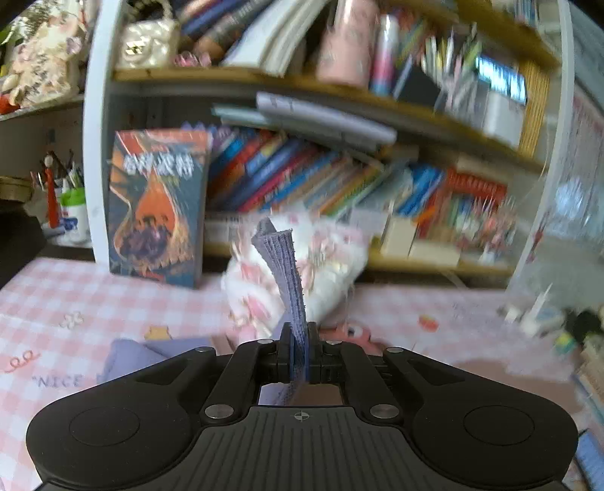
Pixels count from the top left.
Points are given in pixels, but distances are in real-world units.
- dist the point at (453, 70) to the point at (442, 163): 23.2 centimeters
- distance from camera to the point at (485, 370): 33.2 centimeters
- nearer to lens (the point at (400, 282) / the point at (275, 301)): The point at (275, 301)
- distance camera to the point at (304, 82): 35.4 centimeters
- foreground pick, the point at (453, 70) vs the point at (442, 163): The point at (453, 70)
